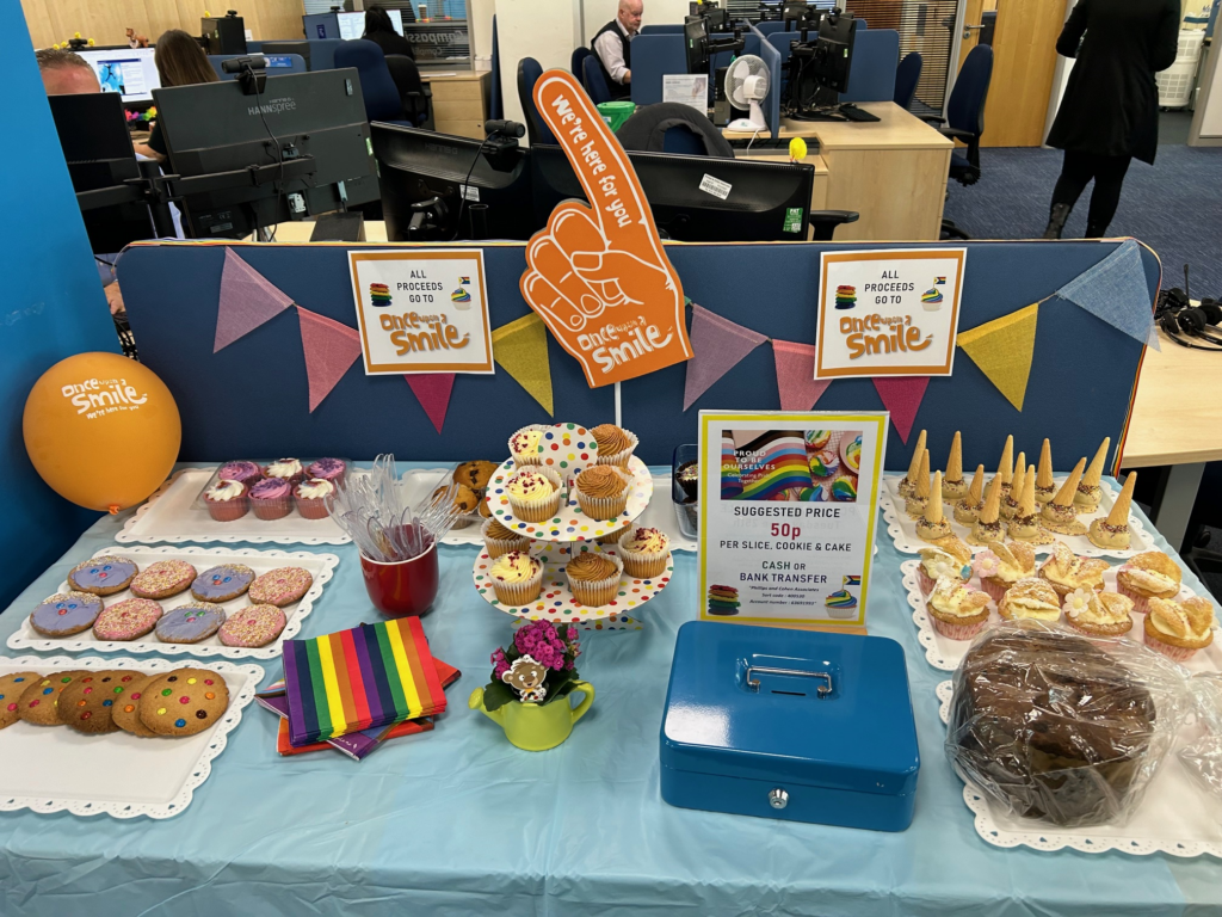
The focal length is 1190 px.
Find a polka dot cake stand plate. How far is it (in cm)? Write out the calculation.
Position in the image: (562, 597)
Endpoints: (476, 584), (665, 588)
Size in the image = √((665 − 476)² + (588 − 584)²) = 189 px
Physical size ≈ 23.0 cm
Distance = focal length × physical size ÷ size in the image = 1190 × 23.0 ÷ 189 = 144.8 cm
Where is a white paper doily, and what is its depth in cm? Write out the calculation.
Position in the image: (232, 607)
Endpoints: (8, 641), (334, 572)
Size in the image = √((334 − 8)² + (641 − 572)²) = 333 px
Physical size ≈ 44.0 cm
Distance = focal length × physical size ÷ size in the image = 1190 × 44.0 ÷ 333 = 157.2 cm
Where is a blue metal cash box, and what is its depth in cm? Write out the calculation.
Position in the image: (791, 726)
Endpoints: (666, 700), (918, 754)
Size in the image = √((918 − 666)² + (754 − 700)²) = 258 px
Physical size ≈ 27.2 cm
Distance = focal length × physical size ÷ size in the image = 1190 × 27.2 ÷ 258 = 125.5 cm
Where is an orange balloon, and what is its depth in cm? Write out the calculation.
Position in the image: (102, 430)
Endpoints: (42, 375), (160, 485)
Size in the image = √((160 − 42)² + (485 − 375)²) = 161 px
Physical size ≈ 22.5 cm
Distance = focal length × physical size ÷ size in the image = 1190 × 22.5 ÷ 161 = 166.3 cm
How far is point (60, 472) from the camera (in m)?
1.65
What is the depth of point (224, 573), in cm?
159.2
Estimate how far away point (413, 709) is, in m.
1.37
